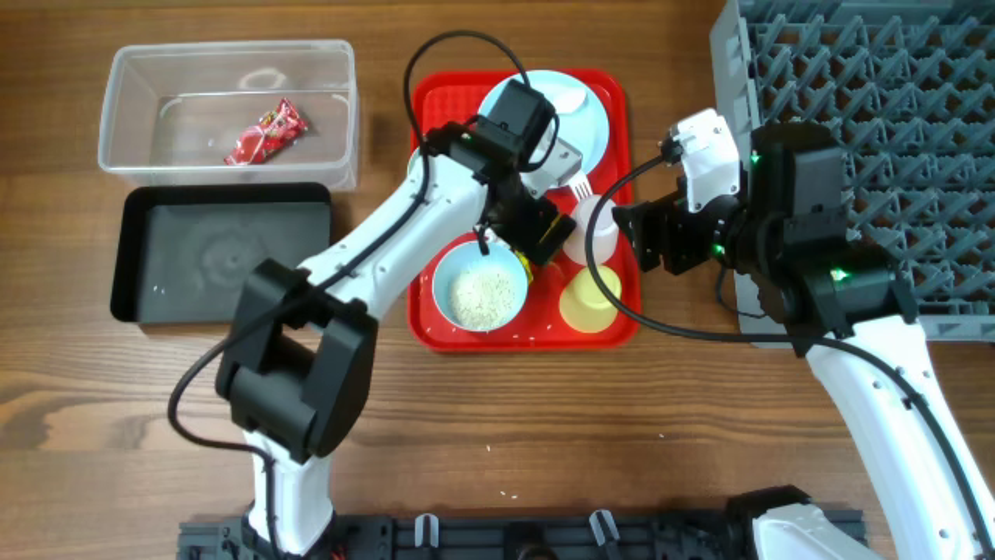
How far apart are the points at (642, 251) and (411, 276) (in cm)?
22.4
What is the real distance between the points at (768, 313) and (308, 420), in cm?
33.8
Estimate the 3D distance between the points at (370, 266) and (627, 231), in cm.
29.4
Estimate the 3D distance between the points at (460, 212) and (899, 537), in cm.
37.9
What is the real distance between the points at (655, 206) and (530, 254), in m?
0.192
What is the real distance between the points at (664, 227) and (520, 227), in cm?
19.6
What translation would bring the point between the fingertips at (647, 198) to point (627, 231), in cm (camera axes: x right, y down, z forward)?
-2.7, 3.6, -3.3
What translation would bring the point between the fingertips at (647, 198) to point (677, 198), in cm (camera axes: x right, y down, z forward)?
0.7, 1.1, -9.3
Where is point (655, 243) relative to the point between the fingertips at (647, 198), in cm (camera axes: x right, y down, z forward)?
-1.0, 5.0, -7.9
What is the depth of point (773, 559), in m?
0.648
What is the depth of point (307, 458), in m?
0.515
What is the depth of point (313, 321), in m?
0.507
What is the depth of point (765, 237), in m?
0.563
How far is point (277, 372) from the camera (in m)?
0.496
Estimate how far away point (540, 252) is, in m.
0.789
